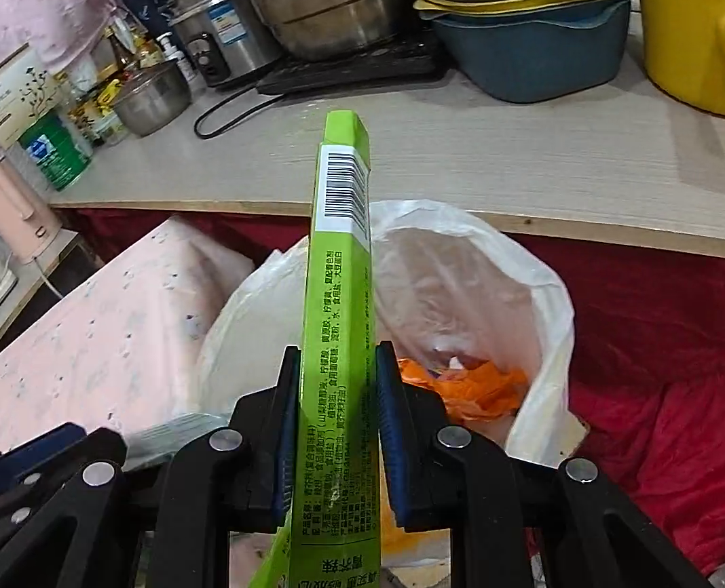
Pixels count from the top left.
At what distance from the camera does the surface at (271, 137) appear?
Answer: 0.492 meters
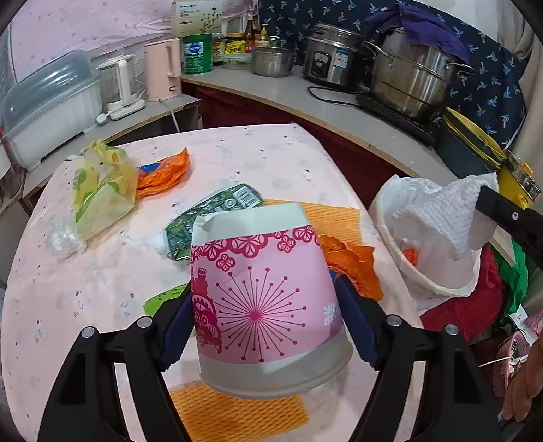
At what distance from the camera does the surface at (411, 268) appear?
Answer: 0.248 meters
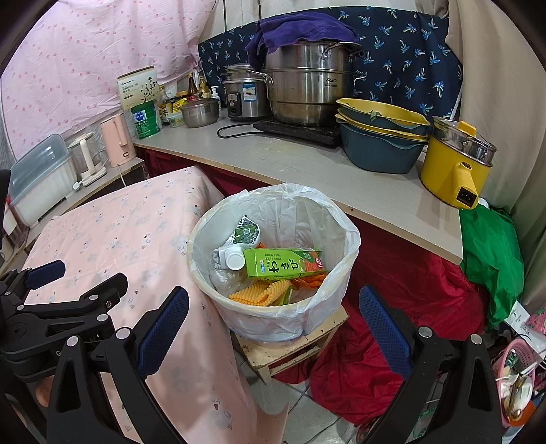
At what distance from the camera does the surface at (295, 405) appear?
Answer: 0.642 meters
